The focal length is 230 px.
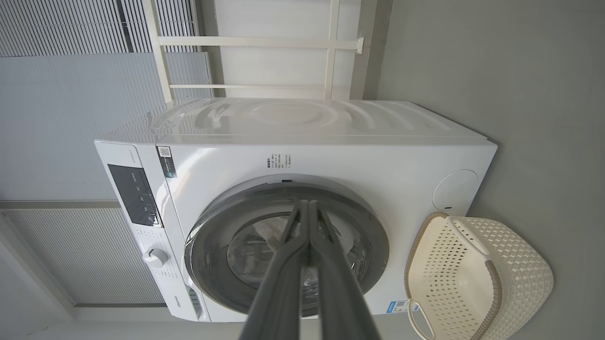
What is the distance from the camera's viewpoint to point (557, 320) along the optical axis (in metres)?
0.360

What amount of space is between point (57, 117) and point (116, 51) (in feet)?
1.594

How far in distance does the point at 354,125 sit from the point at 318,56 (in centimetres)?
70.8

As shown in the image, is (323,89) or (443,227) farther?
(323,89)

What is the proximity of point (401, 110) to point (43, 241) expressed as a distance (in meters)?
2.237

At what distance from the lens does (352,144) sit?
0.432m

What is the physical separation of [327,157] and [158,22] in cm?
105.8

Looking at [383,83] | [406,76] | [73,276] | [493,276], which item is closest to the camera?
[493,276]

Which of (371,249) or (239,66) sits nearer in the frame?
(371,249)

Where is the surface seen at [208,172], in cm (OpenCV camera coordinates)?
(-17.7, 0.5, 43.6)

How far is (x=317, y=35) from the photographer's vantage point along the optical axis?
1062 millimetres

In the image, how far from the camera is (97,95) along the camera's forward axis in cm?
108.9

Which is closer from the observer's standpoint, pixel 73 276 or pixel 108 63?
pixel 108 63

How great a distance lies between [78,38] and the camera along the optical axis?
97.6 cm

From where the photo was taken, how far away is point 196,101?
0.690m

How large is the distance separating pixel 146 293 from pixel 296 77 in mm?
1910

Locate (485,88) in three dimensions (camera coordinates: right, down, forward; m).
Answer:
(0.407, -0.181, 0.506)

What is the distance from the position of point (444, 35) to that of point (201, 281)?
90.0cm

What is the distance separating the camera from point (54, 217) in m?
1.366

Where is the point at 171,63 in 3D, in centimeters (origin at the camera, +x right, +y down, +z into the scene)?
(-60.4, -49.3, 105.5)

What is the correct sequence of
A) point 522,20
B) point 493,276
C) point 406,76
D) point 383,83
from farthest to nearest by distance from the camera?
point 383,83
point 406,76
point 522,20
point 493,276

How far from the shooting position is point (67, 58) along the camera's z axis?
1.007m

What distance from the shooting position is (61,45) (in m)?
0.981
